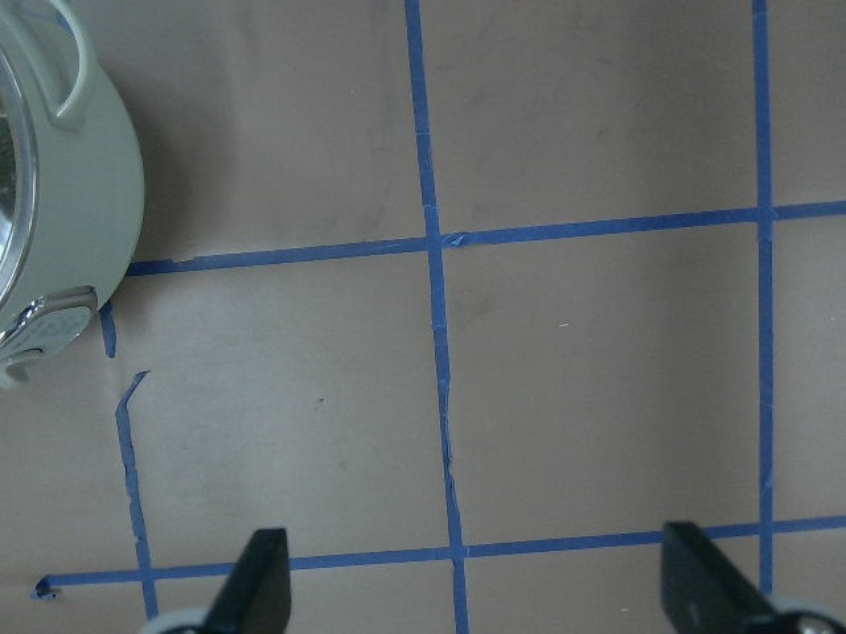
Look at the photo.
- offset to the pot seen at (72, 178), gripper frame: left by 208 millimetres, up by 116 millimetres and forward by 187 millimetres
